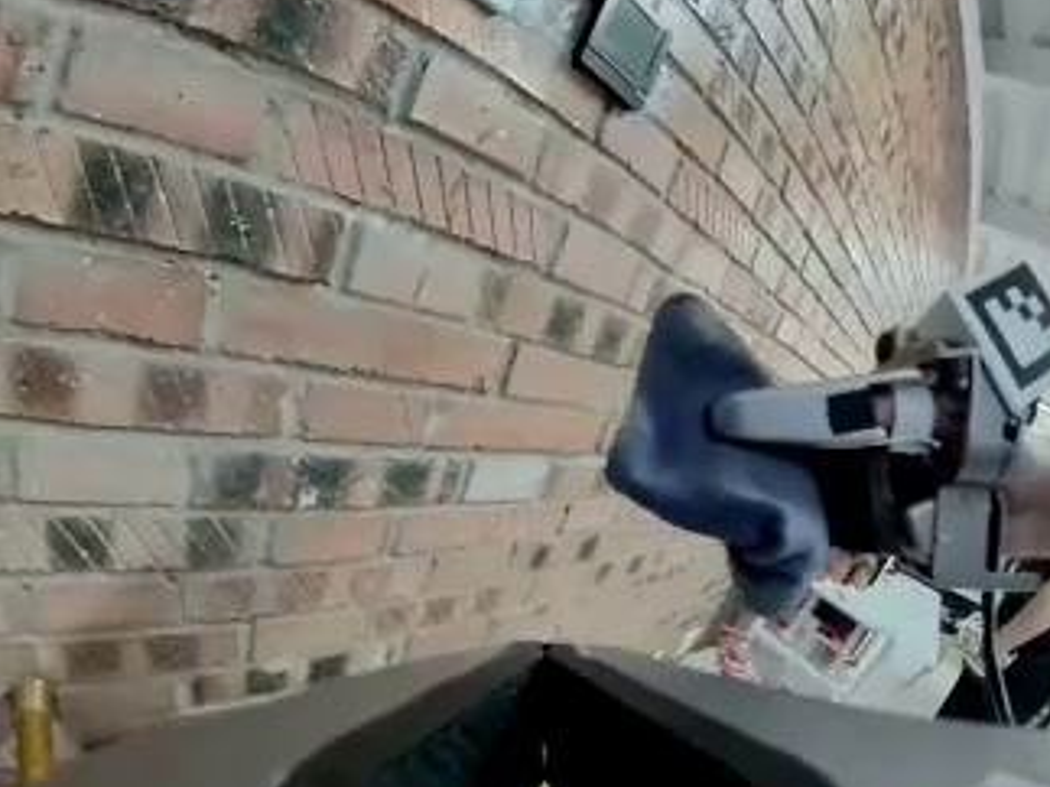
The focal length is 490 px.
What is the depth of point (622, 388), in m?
0.584
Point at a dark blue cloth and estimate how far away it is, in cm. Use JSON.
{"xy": [752, 499], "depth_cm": 19.4}
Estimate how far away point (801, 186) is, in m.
0.665
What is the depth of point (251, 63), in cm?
22.4
